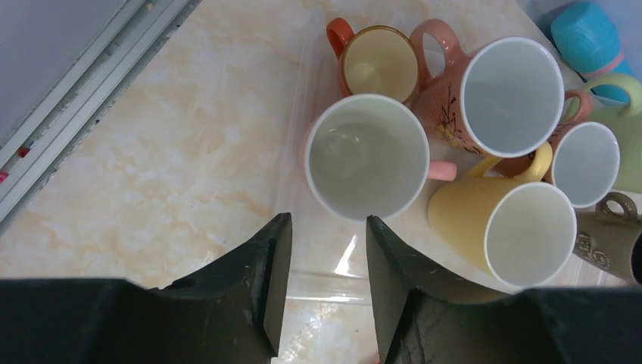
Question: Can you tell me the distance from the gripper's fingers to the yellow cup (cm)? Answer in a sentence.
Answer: The distance from the fingertips to the yellow cup is 20.2 cm.

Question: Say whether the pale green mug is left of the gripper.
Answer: no

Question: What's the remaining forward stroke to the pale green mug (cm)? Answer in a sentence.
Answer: Along the tool axis, the pale green mug sits beyond the tool tip by 13.9 cm.

